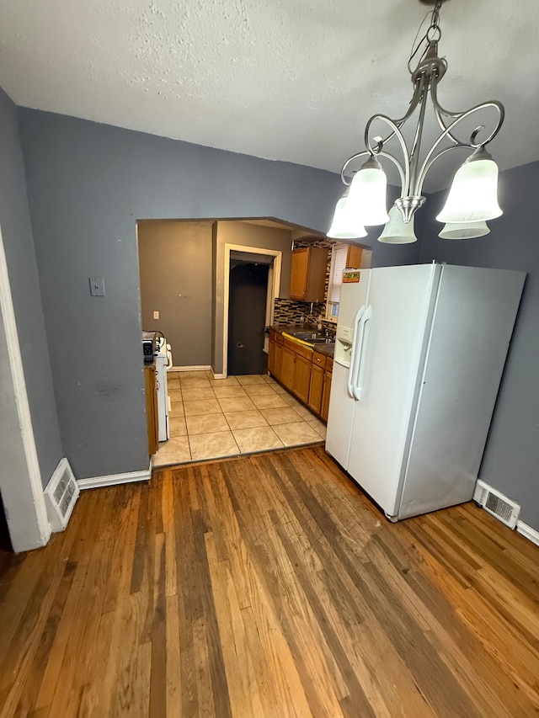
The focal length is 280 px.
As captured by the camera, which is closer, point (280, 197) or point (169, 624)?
point (169, 624)

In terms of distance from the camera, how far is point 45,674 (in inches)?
46.1

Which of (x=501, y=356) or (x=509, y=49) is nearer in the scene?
(x=509, y=49)

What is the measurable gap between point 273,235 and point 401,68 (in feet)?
12.0

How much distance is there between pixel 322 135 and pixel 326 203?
558 millimetres

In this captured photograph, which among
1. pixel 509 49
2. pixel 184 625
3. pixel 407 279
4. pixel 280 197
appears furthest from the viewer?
pixel 280 197

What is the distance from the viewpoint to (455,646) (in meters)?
1.35

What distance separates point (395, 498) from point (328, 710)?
1174 mm

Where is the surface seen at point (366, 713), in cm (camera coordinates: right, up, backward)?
(39, -140, -111)

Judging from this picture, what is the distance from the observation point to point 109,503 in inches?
81.8

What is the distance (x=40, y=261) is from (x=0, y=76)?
867 millimetres

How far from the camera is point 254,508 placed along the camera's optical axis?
2105 millimetres

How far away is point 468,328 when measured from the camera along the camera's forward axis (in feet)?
6.01

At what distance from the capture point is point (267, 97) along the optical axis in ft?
4.66

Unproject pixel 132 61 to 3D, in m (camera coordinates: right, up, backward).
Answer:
(-0.60, 1.31, -1.23)

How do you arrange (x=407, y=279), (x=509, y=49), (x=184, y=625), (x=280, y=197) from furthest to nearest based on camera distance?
(x=280, y=197) > (x=407, y=279) > (x=184, y=625) > (x=509, y=49)

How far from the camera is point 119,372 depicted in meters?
2.07

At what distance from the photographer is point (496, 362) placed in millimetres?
2020

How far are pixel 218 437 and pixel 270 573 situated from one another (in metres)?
1.54

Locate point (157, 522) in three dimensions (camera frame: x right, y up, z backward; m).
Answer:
(-0.77, -1.13, -1.95)

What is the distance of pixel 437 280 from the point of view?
1.66m

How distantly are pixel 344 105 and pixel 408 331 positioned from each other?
50.8 inches

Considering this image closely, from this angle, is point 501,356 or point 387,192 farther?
point 387,192
